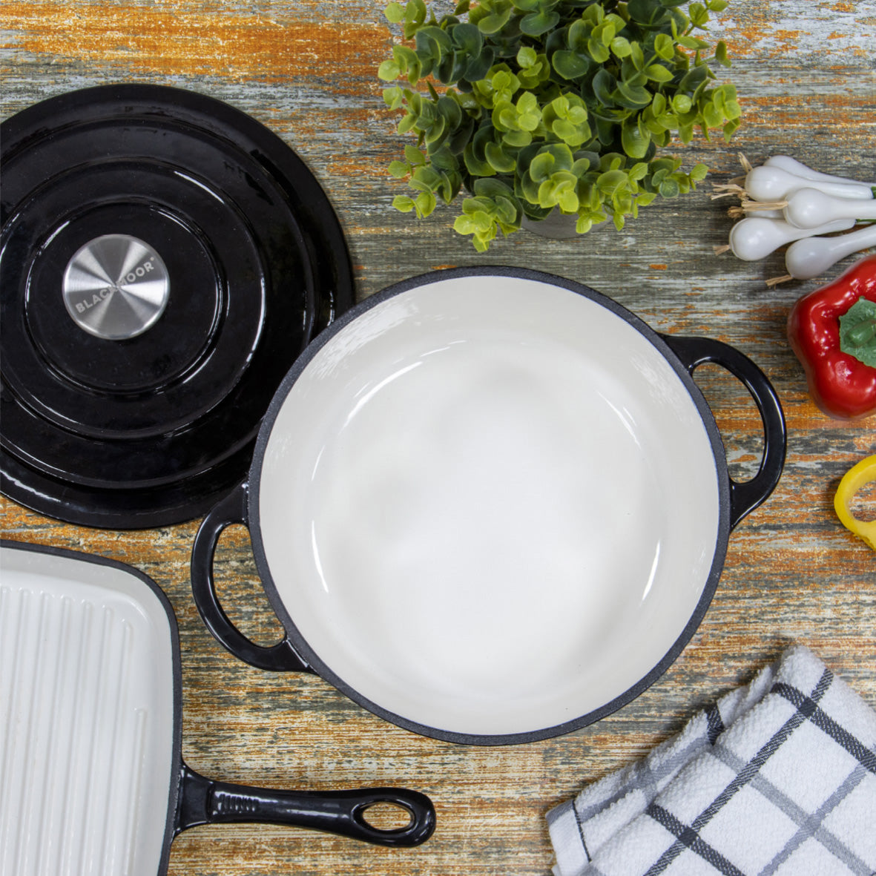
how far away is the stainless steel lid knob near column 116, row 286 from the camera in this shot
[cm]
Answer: 56.8
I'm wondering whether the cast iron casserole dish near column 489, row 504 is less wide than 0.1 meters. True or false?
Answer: False.
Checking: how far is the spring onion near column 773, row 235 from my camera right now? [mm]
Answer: 573
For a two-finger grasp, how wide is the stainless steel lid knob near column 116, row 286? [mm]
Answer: 54
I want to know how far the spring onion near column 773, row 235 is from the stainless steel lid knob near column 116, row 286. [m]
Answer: 0.340
